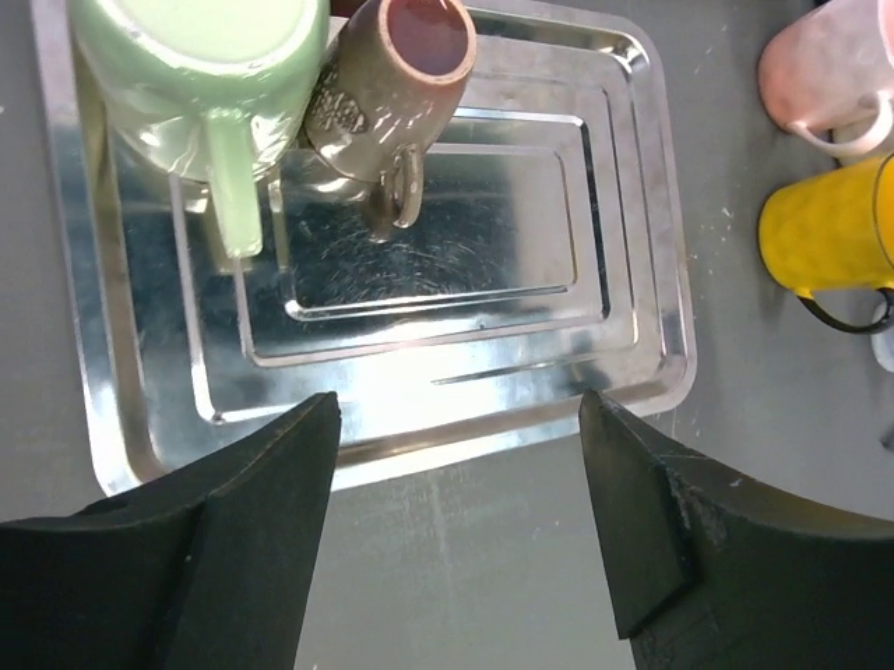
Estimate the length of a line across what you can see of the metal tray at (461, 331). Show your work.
Physical size ≈ 34.9 cm
Opposite edges: (68, 257), (675, 186)
Size in the image = √((675 - 68)² + (257 - 186)²) = 611 px
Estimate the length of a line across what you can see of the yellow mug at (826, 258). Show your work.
Physical size ≈ 10.8 cm
Opposite edges: (826, 173), (826, 323)
Size in the image = 323 - 173 = 150 px
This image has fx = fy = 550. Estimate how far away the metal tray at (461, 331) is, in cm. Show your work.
Depth = focal length · physical size / size in the image = 550 · 34.9 / 611 = 31.4 cm
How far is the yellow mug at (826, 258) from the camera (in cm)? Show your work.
Depth = focal length · physical size / size in the image = 550 · 10.8 / 150 = 39.6 cm
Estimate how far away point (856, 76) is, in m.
0.364
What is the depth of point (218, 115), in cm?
18.4
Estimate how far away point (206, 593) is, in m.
0.073
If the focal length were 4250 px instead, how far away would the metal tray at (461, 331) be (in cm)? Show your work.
Depth = focal length · physical size / size in the image = 4250 · 34.9 / 611 = 242.8 cm
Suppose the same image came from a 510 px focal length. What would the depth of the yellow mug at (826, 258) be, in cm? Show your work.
Depth = focal length · physical size / size in the image = 510 · 10.8 / 150 = 36.7 cm
